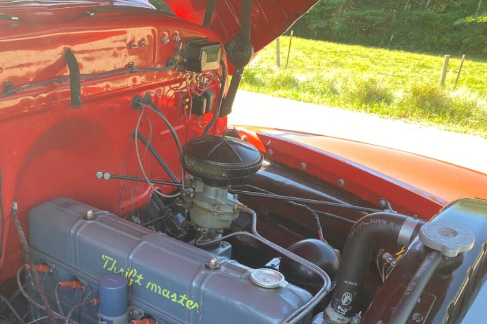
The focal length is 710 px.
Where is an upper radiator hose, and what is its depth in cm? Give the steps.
Location: (363, 259)
Edge pixels: (328, 320), (393, 213)
Span in pixels = sqrt((393 - 328)^2 + (320 - 213)^2) = 125 px
Actual span: about 21.9 cm
Distance from the camera = focal length * actual span / span in pixels = 710 * 21.9 / 125 = 124.4 cm
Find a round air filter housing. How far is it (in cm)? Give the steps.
Location: (221, 160)
Edge pixels: (180, 156), (261, 163)
Span in pixels = sqrt((261 - 180)^2 + (163 - 156)^2) = 81 px
Actual span: about 17.0 cm
Distance from the camera = focal length * actual span / span in pixels = 710 * 17.0 / 81 = 149.0 cm
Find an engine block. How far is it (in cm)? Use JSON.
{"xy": [169, 302], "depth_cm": 129.4}
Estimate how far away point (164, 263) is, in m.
1.301
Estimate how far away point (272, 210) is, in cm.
191.7
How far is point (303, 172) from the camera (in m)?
1.964
